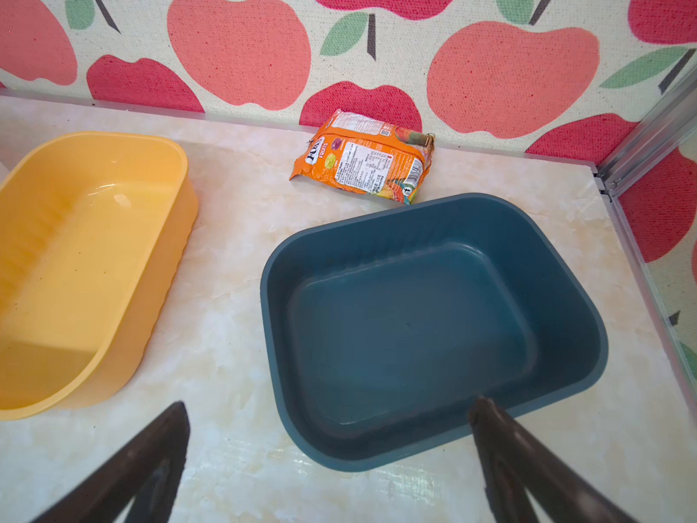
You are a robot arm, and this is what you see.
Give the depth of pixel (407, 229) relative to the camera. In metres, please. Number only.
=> 0.287
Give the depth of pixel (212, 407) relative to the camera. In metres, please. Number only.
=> 0.237
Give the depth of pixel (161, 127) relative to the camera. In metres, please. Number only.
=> 0.390
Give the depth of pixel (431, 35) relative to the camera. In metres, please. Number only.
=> 0.336
